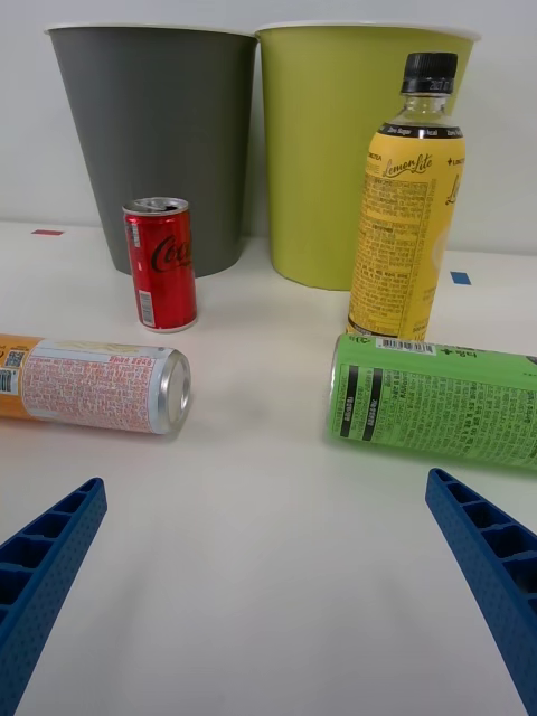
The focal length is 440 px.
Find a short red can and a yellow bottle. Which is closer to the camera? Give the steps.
Short red can: pixel (159, 239), depth ≈ 34.0 cm
Yellow bottle: pixel (413, 175), depth ≈ 27.2 cm
Depths: 27.2 < 34.0
Closer: yellow bottle
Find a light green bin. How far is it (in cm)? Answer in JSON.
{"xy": [323, 103], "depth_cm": 36.4}
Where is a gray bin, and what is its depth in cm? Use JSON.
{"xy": [137, 110], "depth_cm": 38.3}
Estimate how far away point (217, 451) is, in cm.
26.5
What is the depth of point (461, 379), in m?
0.23
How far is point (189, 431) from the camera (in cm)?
28.0
